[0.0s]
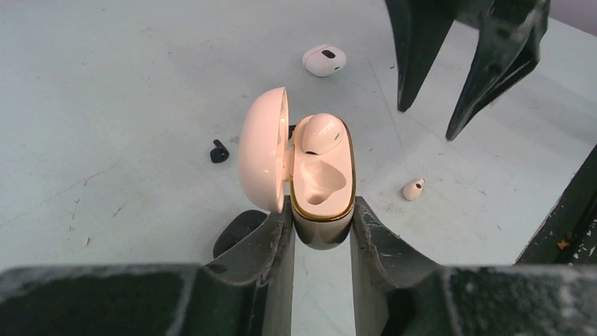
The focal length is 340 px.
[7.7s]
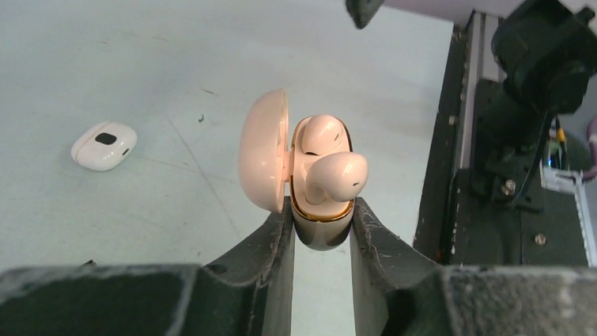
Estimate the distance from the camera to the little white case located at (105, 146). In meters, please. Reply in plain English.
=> In camera coordinates, the little white case located at (105, 146) has a depth of 0.314 m.
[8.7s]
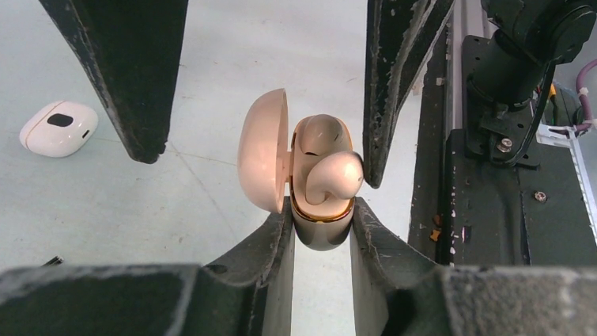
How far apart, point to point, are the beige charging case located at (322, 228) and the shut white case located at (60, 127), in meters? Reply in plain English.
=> From the beige charging case located at (322, 228) to the shut white case located at (60, 127) it is 0.279 m.
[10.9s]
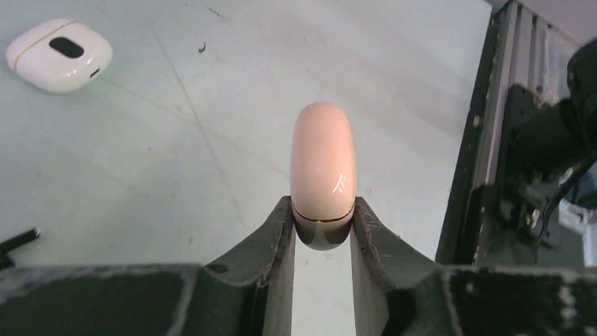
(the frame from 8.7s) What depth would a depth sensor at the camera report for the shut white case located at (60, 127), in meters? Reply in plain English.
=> The camera is separated from the shut white case located at (60, 127) by 0.275 m.
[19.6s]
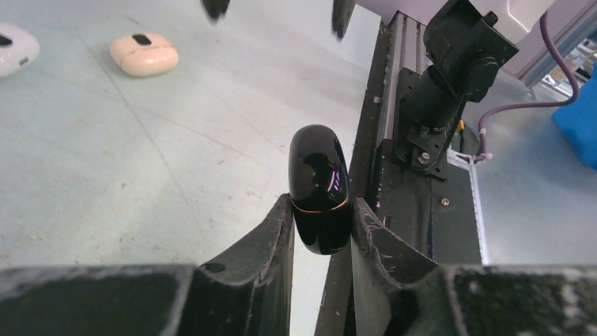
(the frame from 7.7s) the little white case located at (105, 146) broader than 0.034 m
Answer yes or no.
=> yes
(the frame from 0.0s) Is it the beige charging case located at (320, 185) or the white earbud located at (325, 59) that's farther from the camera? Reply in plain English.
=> Of the beige charging case located at (320, 185) and the white earbud located at (325, 59), the one sitting further away is the white earbud.
